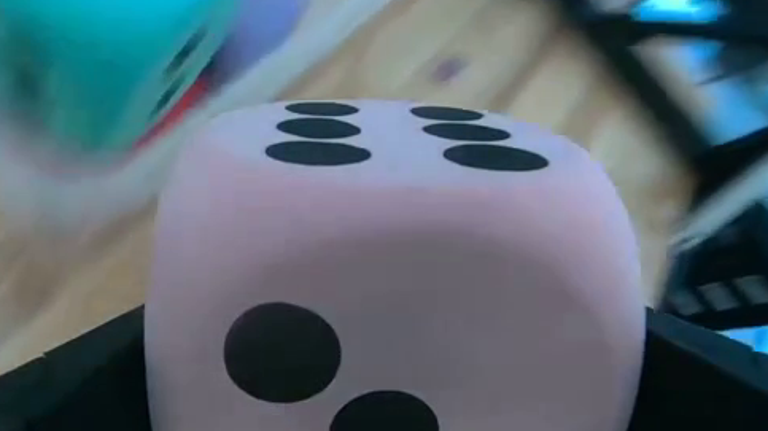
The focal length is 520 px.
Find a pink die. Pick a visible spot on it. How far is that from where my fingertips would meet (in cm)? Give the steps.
Where the fingertips would meet: pixel (386, 312), depth ≈ 11.0 cm
Pink die: pixel (393, 312), depth ≈ 6.9 cm
Ahead = object depth − fingertip depth = 6.9 − 11.0 = -4.1 cm
Right of the fingertips ≈ -0.3 cm
Down from the fingertips ≈ -0.7 cm
Straight-line distance = √(ahead² + right² + down²) = √((-4.1)² + (-0.3)² + (-0.7)²) = 4.2 cm
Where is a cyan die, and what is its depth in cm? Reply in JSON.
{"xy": [75, 18], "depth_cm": 13.9}
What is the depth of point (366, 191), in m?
0.069
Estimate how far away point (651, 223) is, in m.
0.536
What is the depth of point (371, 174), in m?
0.072
